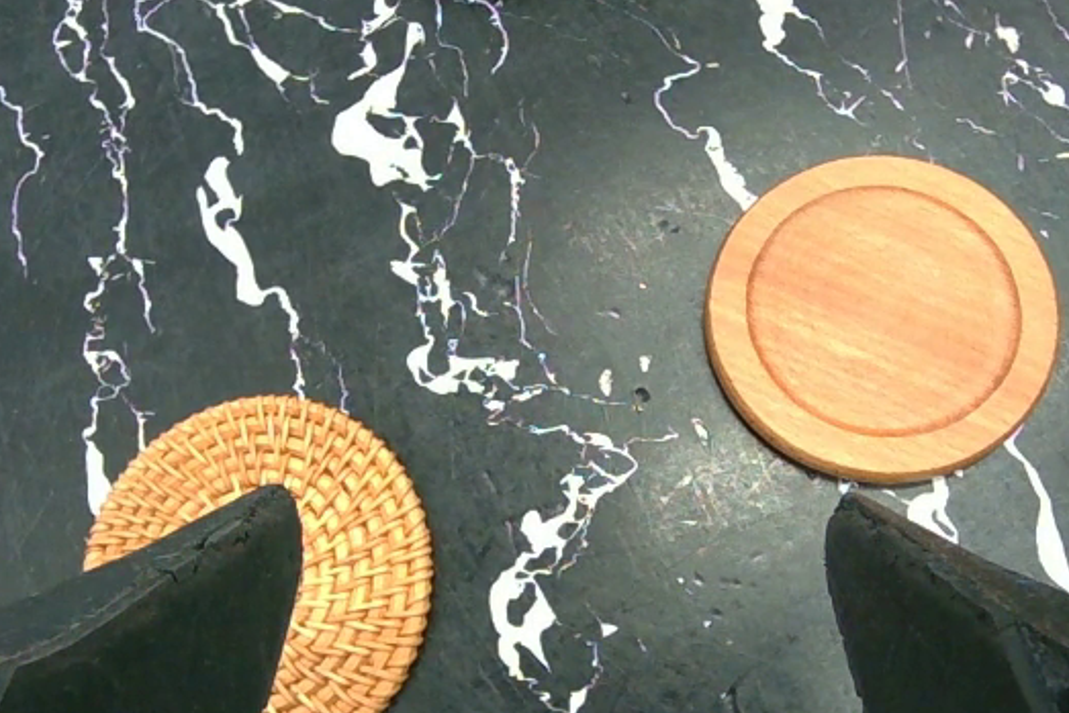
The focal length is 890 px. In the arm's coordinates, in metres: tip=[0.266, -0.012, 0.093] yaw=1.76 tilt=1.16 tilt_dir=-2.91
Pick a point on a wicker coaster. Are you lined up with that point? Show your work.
Wicker coaster: pixel (256, 442)
Spot straight below the gripper: (596, 560)
Gap right in the image ≈ -0.092 m
Gap up in the image ≈ 0.033 m
Image right, in the arm's axes = (cos(yaw), sin(yaw)) = (cos(1.76), sin(1.76)) = (-0.188, 0.982)
Image up, in the arm's axes = (-sin(yaw), cos(yaw)) = (-0.982, -0.188)
Move = gap right · image right + gap up · image up = -0.092 · (-0.188, 0.982) + 0.033 · (-0.982, -0.188) = (-0.015, -0.097) m
Target = tip + move = (0.266, -0.012) + (-0.015, -0.097) = (0.251, -0.109) m
Length of the move = √((-0.015)² + (-0.097)²) = 0.098 m
Lined up (within 0.02 m)? 0.098 ≥ 0.02, so no
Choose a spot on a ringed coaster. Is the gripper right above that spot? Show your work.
Ringed coaster: pixel (881, 309)
Spot straight below the gripper: (596, 560)
Gap right in the image ≈ 0.075 m
Gap up in the image ≈ 0.063 m
Image right, in the arm's axes = (cos(yaw), sin(yaw)) = (cos(1.76), sin(1.76)) = (-0.188, 0.982)
Image up, in the arm's axes = (-sin(yaw), cos(yaw)) = (-0.982, -0.188)
Move = gap right · image right + gap up · image up = 0.075 · (-0.188, 0.982) + 0.063 · (-0.982, -0.188) = (-0.076, 0.062) m
Target = tip + move = (0.266, -0.012) + (-0.076, 0.062) = (0.190, 0.050) m
Length of the move = √((-0.076)² + 0.062²) = 0.098 m
Lined up (within 0.02 m)? 0.098 ≥ 0.02, so no
